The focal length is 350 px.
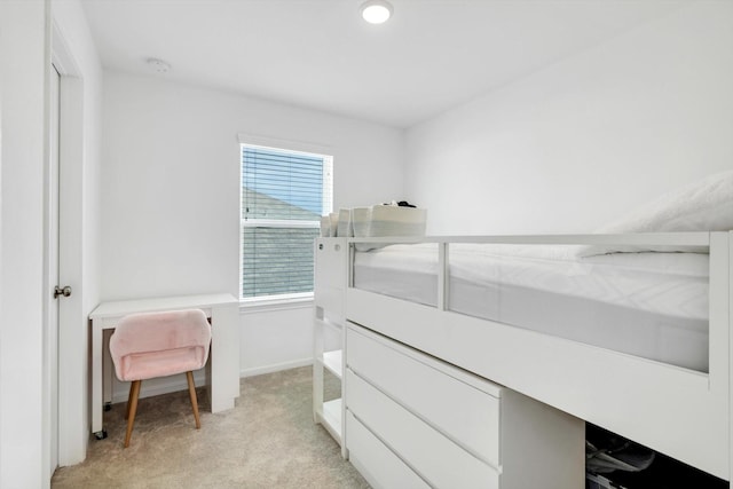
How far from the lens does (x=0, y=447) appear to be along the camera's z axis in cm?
86

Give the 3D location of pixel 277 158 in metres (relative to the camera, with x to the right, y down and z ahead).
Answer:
(-0.81, -0.78, 3.15)

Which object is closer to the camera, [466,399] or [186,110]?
[466,399]

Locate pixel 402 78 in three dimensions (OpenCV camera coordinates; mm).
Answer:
(274, -1259, 2621)

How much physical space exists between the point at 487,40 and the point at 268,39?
1.34m

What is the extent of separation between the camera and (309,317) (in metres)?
3.27

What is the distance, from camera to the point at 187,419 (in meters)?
2.25

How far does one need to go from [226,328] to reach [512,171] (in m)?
2.42

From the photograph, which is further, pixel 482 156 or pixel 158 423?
pixel 482 156

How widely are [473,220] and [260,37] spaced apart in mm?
2119

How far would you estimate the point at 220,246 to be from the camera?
2863mm

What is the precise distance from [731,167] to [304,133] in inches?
113

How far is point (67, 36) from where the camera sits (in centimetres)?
154

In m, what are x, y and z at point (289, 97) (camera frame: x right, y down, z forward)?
(-0.66, -1.25, 2.96)

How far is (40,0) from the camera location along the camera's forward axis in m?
1.17

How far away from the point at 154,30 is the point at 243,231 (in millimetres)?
1523

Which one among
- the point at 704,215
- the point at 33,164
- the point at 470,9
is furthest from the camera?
the point at 470,9

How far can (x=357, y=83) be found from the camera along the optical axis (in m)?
2.70

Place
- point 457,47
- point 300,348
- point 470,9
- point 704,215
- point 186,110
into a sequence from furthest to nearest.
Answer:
1. point 300,348
2. point 186,110
3. point 457,47
4. point 470,9
5. point 704,215

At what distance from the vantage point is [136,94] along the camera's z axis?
2.56 m

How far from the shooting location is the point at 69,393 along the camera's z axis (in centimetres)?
179

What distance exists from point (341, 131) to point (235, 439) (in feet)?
8.87

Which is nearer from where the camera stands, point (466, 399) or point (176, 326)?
point (466, 399)
